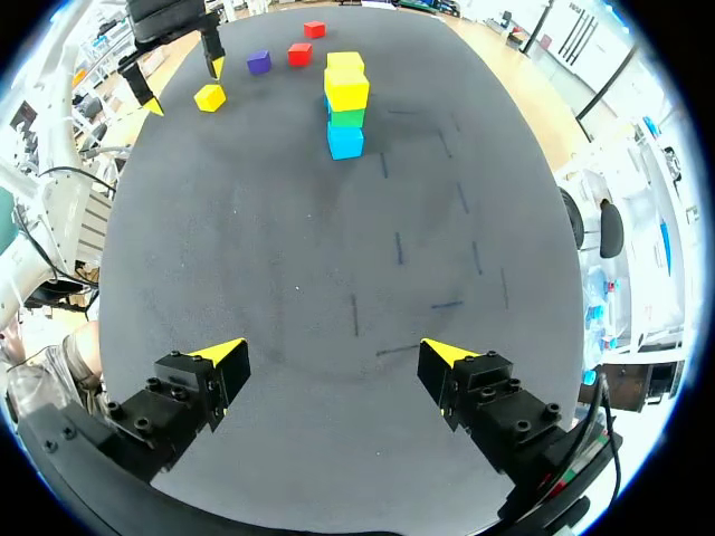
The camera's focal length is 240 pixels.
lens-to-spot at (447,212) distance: 219 millimetres
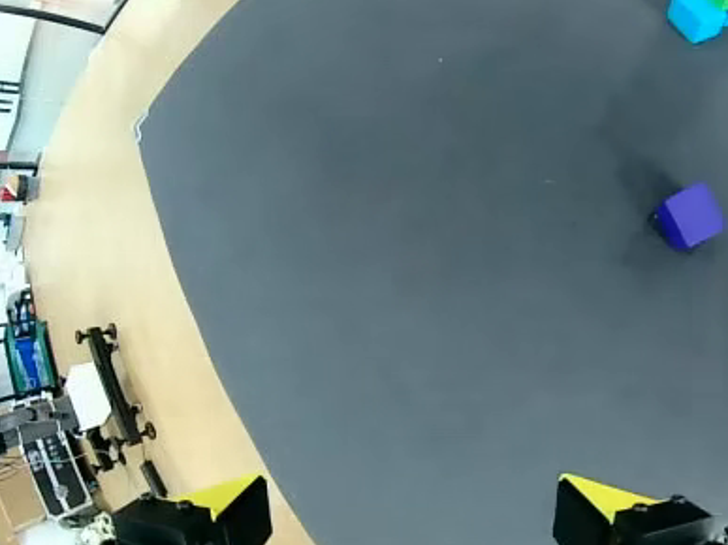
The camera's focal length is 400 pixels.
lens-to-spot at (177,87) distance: 416 millimetres
